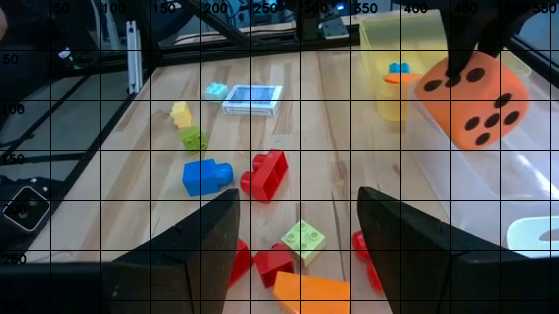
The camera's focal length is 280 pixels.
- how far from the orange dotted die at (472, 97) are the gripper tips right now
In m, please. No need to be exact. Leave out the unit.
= 0.26
